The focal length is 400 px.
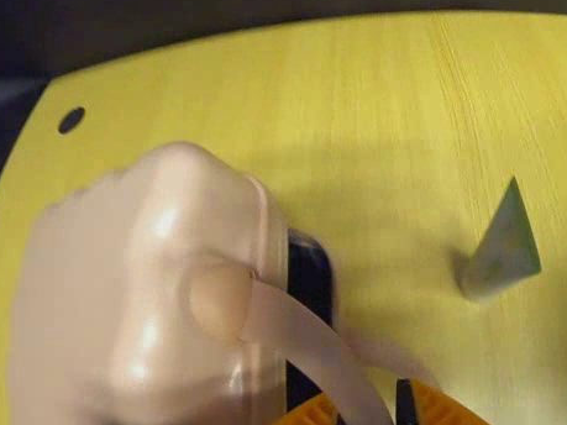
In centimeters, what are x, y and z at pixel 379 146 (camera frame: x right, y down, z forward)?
(9.2, -7.3, 37.0)

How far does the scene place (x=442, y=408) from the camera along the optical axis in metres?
0.110

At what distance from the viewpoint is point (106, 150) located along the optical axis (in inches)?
17.45

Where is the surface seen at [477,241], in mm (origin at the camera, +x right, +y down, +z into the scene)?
(160, 29, 300)

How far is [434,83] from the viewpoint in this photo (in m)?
0.390

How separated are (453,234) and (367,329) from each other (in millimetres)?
117

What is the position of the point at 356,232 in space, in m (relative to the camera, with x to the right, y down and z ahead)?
(0.061, 0.020, 0.329)

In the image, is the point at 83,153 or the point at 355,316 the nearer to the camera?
the point at 355,316

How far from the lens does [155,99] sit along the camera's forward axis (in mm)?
467

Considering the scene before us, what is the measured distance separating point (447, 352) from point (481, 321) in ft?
0.126

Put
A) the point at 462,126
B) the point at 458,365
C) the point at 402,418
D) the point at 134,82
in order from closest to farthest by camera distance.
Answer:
the point at 402,418
the point at 458,365
the point at 462,126
the point at 134,82

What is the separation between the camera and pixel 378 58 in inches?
16.53

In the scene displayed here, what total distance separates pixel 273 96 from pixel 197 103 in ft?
0.308

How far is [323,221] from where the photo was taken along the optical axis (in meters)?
0.341

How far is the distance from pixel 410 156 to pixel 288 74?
18.6cm

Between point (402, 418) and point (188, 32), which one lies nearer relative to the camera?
point (402, 418)

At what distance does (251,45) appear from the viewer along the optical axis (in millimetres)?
472

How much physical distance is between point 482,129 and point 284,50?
263mm

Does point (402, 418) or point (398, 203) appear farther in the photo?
point (398, 203)

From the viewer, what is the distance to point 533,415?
0.716ft

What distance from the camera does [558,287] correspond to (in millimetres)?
260

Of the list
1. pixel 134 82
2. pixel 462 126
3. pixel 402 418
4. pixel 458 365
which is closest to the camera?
pixel 402 418

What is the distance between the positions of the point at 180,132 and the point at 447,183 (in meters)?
0.290
